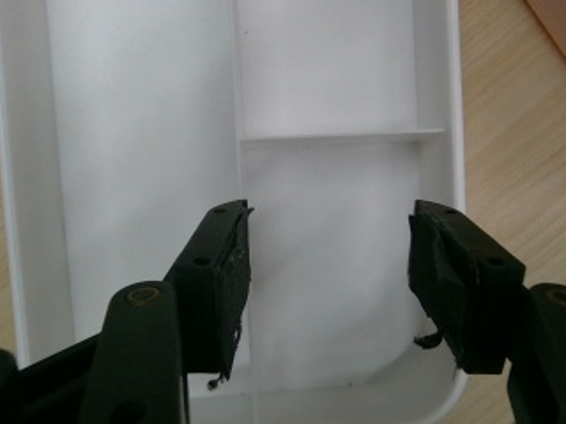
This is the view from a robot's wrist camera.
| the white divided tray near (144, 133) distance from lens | 159 millimetres |
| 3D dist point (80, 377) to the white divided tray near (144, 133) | 113 millimetres |
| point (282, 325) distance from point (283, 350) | 11 millimetres |
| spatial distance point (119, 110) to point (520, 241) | 179 millimetres |
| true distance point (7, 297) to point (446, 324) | 169 millimetres |
